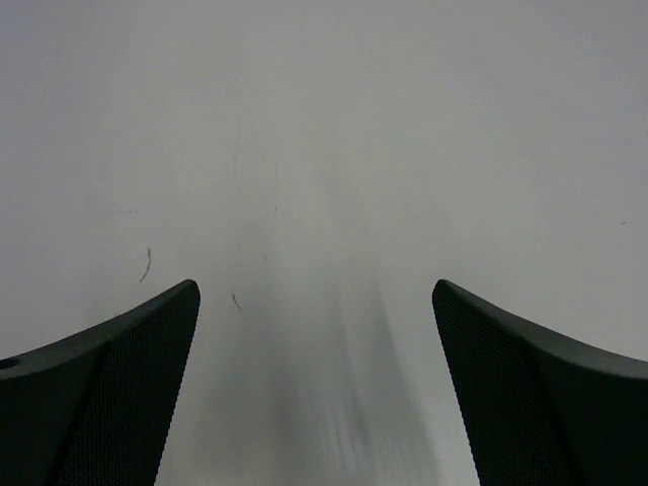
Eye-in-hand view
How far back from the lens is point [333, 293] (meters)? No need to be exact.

Roughly 0.21 m.

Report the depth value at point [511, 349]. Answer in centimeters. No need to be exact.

Roughly 9 cm.

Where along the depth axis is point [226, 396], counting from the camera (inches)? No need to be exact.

Roughly 7 in.

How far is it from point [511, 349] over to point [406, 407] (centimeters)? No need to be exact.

Roughly 11 cm.

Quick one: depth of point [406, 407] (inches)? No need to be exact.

Roughly 7 in.

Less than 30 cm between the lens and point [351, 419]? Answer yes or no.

Yes.

